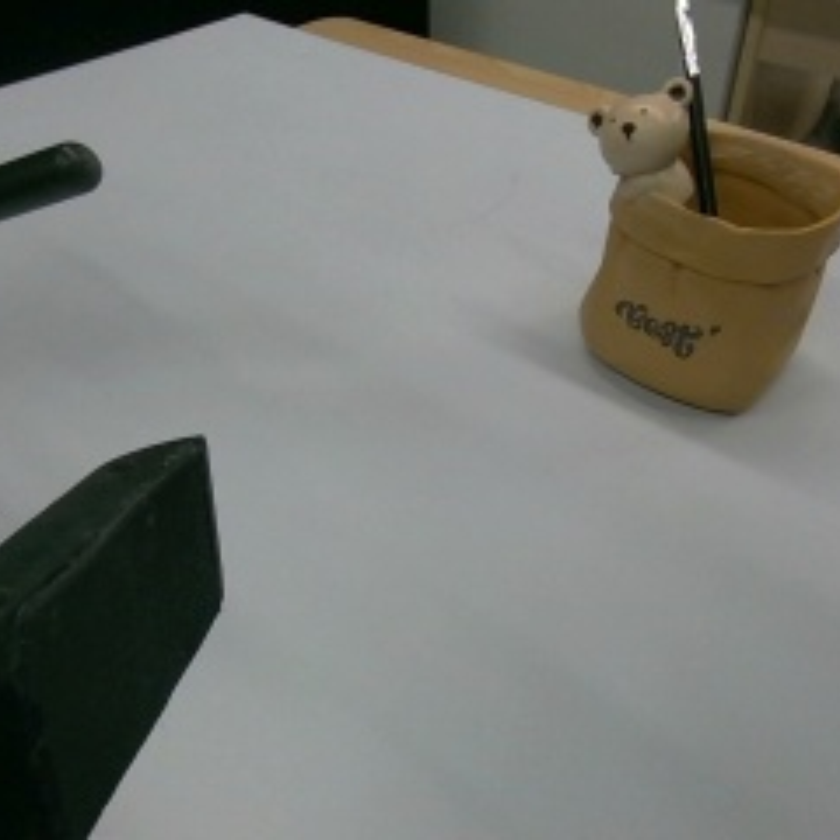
Question: I need the width of the cup. (in centimeters) Answer in JSON.
Answer: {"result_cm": 7.5}

Question: The cup at pixel (712, 278) from the thin dark pen at pixel (701, 162), distance in centimeters? Answer in JSON.
Answer: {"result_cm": 5.5}

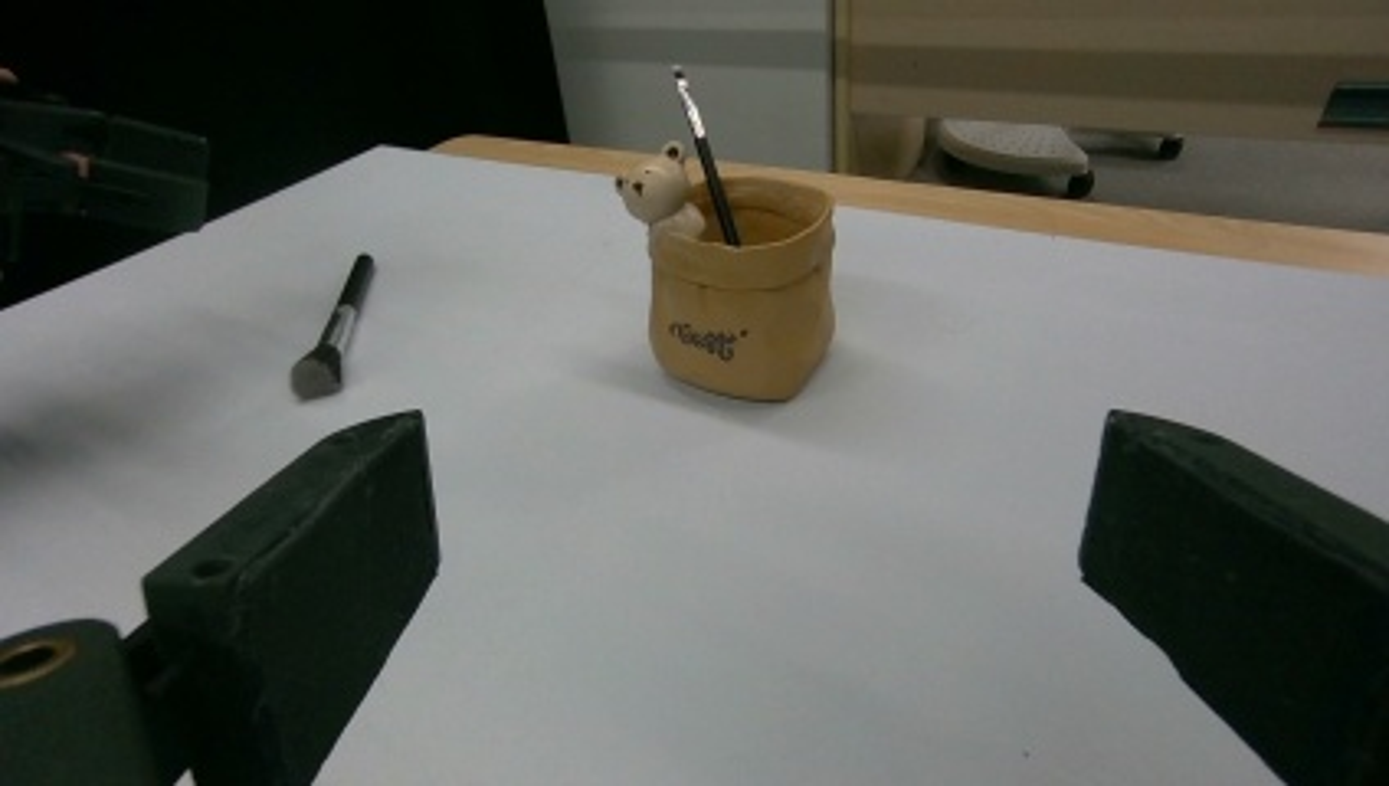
Question: I need the width of the tan pot. (in centimeters) Answer in JSON.
Answer: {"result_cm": 7.4}

Question: The thin brush at pixel (705, 149) from the tan pot at pixel (742, 296), distance in centimeters? Answer in JSON.
Answer: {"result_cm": 8.1}

